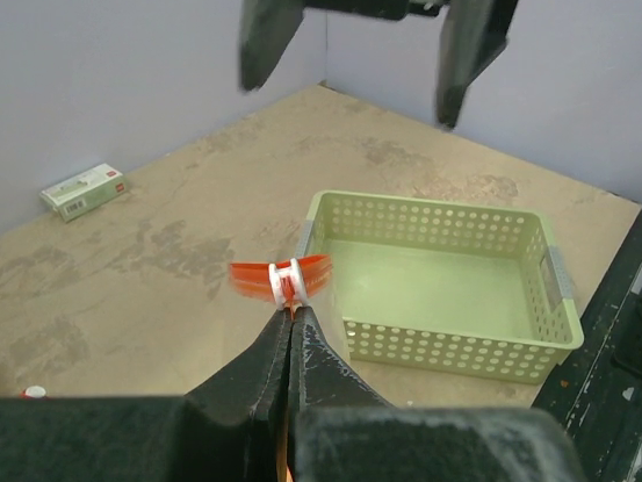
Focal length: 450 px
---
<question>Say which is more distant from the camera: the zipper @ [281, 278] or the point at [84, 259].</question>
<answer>point at [84, 259]</answer>
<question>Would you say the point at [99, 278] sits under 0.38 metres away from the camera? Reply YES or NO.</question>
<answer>NO.</answer>
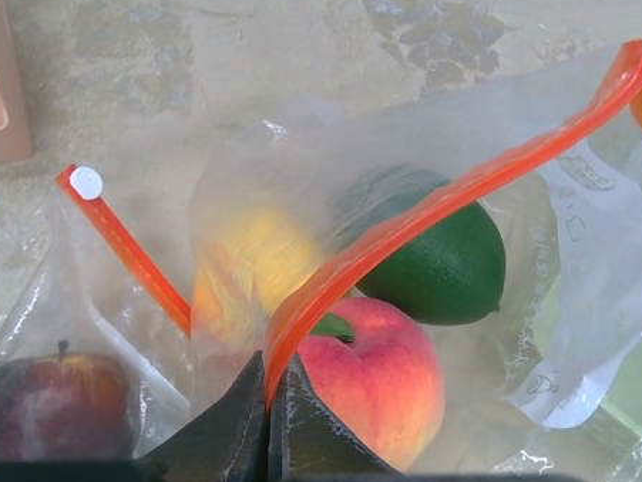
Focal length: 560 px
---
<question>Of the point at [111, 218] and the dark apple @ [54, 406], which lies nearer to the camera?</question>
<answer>dark apple @ [54, 406]</answer>
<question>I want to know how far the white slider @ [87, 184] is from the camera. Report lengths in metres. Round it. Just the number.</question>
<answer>0.26</answer>
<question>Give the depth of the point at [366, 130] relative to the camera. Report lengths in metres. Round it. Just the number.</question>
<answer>0.37</answer>
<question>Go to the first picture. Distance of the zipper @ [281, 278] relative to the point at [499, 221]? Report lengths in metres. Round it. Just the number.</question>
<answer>0.51</answer>
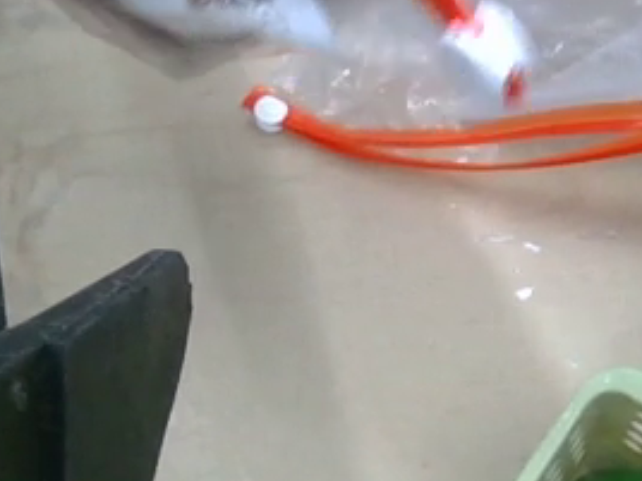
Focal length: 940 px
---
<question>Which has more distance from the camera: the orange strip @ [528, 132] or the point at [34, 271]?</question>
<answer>point at [34, 271]</answer>
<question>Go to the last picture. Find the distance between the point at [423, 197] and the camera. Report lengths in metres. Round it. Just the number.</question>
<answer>0.44</answer>
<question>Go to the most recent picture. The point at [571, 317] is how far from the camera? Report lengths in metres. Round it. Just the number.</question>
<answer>0.40</answer>
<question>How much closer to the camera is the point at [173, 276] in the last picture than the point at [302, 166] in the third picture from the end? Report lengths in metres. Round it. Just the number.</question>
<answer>0.65</answer>
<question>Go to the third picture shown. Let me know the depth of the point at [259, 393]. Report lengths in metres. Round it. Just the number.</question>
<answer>0.43</answer>
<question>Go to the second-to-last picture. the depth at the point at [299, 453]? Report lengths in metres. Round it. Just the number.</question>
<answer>0.08</answer>
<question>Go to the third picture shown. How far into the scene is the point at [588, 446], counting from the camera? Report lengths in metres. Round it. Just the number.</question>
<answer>0.34</answer>
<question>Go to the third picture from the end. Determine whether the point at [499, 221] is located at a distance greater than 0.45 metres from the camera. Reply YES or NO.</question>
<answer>YES.</answer>
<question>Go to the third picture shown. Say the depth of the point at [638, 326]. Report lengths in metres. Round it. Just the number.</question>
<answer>0.40</answer>
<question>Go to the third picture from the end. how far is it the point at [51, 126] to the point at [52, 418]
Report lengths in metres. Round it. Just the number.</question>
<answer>0.76</answer>
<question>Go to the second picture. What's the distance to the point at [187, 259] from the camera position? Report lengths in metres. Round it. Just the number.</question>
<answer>0.33</answer>
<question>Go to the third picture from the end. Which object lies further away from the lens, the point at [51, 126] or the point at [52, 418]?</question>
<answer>point at [51, 126]</answer>
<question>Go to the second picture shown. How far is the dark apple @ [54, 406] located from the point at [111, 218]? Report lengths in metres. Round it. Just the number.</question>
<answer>0.09</answer>
